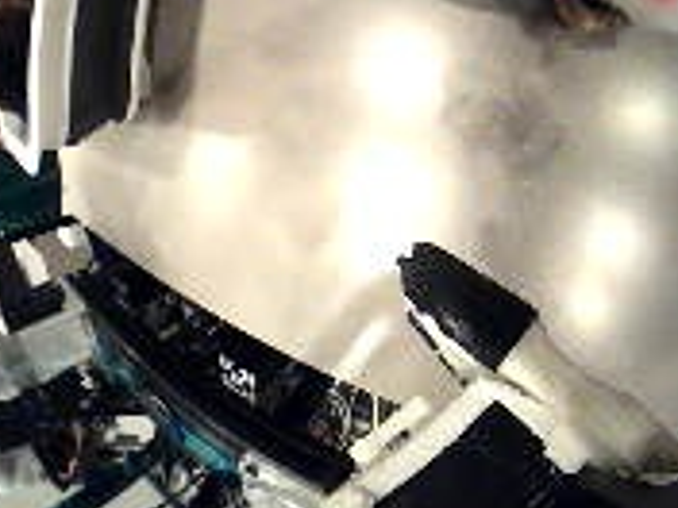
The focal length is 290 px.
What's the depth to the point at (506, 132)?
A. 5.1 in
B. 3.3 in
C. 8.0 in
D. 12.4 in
A

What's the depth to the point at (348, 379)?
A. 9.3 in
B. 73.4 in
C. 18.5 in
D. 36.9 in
A

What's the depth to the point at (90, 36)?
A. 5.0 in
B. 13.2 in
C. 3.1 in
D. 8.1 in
A

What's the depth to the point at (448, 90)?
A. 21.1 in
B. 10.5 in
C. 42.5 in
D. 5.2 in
D

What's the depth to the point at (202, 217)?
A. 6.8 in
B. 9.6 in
B

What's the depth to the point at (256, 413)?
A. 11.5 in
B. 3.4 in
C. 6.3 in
A

